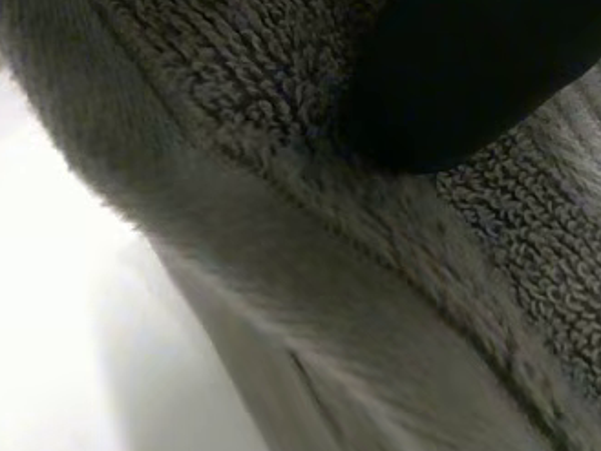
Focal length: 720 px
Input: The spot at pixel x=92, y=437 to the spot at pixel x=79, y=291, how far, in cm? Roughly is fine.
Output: 7 cm.
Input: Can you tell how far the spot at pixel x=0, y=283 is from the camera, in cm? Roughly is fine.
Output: 29 cm.
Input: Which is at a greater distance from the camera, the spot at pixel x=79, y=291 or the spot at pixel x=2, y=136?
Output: The spot at pixel x=2, y=136.
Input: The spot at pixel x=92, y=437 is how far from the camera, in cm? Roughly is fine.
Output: 21 cm.
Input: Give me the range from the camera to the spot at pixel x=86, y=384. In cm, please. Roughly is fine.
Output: 22 cm.
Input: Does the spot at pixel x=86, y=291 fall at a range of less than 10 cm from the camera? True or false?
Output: False.
